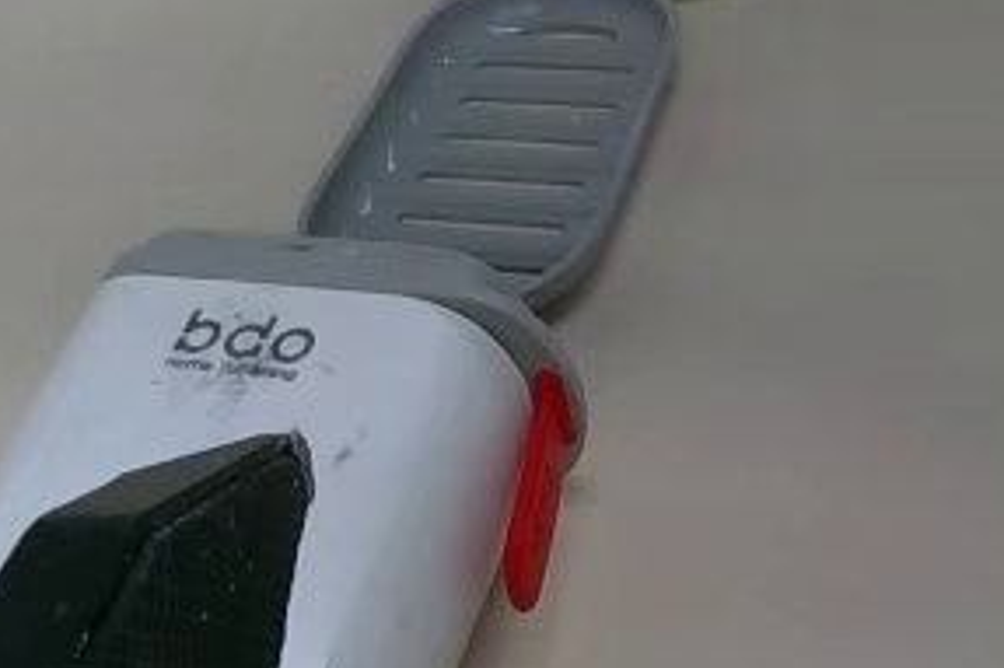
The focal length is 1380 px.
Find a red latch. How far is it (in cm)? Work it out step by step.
Location: (533, 526)
Endpoints: (519, 610), (560, 379)
Apparent span = sqrt((560 - 519)^2 + (610 - 379)^2) = 235 px
Real span: about 3.3 cm
Distance from the camera = focal length * real span / apparent span = 1380 * 3.3 / 235 = 19.4 cm
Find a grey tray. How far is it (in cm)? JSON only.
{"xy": [495, 145], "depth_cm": 26.1}
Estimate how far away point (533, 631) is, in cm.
19.3
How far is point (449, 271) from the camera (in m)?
0.187
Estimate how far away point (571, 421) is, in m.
0.198
